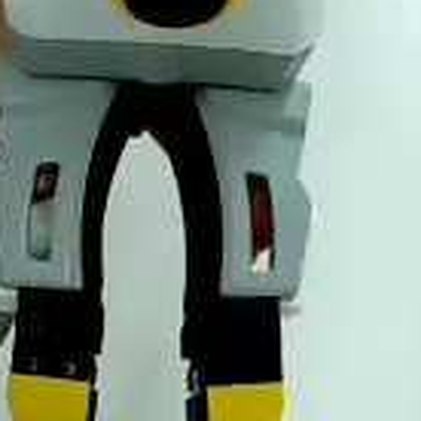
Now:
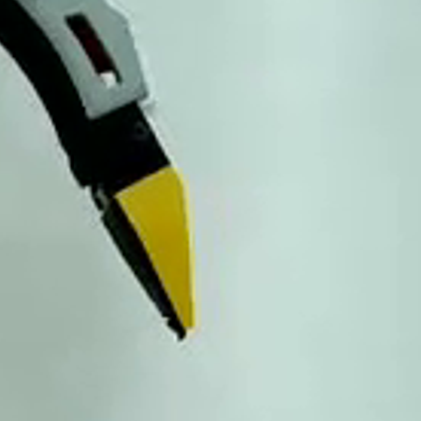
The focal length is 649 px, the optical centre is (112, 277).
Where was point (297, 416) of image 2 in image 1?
out of view
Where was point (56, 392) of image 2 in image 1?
out of view
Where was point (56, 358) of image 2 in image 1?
hidden
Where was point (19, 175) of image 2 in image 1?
hidden
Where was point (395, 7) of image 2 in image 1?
out of view
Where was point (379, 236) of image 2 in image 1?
out of view
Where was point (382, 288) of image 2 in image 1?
out of view
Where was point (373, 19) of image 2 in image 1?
out of view
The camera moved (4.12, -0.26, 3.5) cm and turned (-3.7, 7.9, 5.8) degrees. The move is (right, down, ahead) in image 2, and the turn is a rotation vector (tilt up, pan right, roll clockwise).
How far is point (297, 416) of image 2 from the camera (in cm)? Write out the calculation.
In image 1: out of view, so can't triangulate
Estimated depth ~ 30.4 cm
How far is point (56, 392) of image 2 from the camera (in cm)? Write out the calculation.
In image 1: out of view, so can't triangulate
Estimated depth ~ 31.1 cm
